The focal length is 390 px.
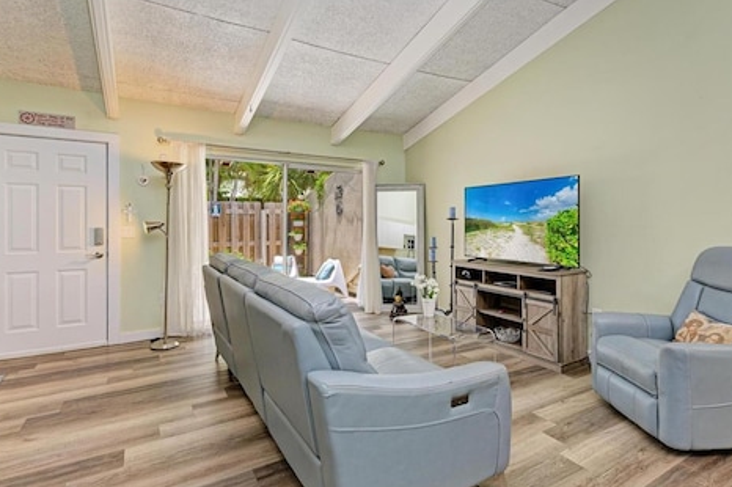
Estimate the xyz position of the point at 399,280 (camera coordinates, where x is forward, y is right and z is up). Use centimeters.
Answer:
(544, 48, -48)

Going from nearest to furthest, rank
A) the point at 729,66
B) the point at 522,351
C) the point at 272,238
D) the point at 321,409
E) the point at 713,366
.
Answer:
the point at 321,409 → the point at 713,366 → the point at 729,66 → the point at 522,351 → the point at 272,238

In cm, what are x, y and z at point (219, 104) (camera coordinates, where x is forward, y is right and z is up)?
(429, -162, 156)

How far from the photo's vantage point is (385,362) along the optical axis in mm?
2170

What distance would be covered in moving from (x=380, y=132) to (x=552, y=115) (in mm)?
2460

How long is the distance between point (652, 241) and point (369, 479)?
2.87 m

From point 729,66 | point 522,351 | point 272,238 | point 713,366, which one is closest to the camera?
point 713,366

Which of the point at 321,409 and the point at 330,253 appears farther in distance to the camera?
the point at 330,253

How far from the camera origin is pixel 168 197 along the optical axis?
163 inches

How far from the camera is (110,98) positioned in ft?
12.0

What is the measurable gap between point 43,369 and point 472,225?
4.16 metres

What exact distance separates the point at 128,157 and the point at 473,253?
3.80 m

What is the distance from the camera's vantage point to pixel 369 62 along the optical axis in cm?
375

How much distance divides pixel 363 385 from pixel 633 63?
330 cm

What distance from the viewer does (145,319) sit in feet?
14.0

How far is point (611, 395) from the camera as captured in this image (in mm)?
2462

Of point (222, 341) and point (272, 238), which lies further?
point (272, 238)

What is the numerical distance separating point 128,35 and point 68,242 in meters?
2.05

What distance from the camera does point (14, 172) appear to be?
11.9 ft

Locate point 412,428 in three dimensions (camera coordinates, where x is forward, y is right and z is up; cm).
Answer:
(149, 17, -67)

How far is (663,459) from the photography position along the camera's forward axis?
80.4 inches

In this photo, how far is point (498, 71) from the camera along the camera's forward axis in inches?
159

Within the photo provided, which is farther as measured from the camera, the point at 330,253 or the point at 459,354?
the point at 330,253
